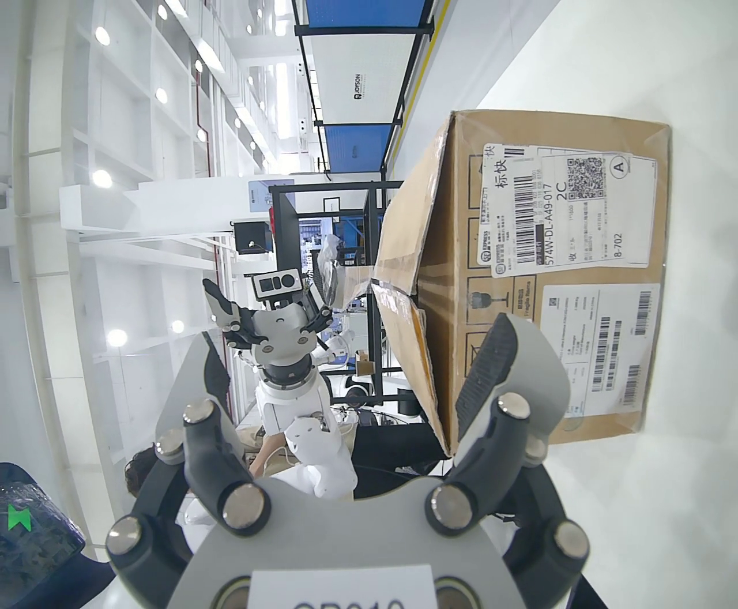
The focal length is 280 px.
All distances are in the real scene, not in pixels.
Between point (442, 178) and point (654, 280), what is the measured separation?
172mm

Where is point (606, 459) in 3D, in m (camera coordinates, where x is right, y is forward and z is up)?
(0.226, 0.243, -0.150)

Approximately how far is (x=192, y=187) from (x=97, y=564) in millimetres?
4355

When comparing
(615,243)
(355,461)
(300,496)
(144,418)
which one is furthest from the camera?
(144,418)

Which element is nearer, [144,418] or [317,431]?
[317,431]

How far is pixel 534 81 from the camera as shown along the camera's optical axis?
12.53 inches

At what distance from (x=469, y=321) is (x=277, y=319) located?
205mm

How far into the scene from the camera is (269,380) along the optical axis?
0.347 metres

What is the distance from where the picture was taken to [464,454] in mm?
74

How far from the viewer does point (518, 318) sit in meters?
0.090

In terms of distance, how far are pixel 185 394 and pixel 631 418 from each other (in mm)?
299

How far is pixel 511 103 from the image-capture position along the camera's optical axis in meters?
0.371

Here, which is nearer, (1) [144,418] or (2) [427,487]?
(2) [427,487]

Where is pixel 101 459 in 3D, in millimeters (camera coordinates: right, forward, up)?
(-3178, 3149, -1963)

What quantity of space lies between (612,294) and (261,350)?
315 mm

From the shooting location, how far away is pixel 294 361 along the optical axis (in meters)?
0.320

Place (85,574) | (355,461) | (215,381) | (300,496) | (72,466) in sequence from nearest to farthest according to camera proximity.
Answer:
(300,496) < (215,381) < (85,574) < (355,461) < (72,466)

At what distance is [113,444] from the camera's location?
357.5 cm

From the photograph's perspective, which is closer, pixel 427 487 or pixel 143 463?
pixel 427 487

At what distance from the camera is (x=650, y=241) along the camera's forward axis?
18.5cm

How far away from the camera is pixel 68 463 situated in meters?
3.074

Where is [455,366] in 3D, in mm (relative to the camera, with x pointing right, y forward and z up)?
(65, 198, -49)

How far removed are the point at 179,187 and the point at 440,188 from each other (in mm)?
4626
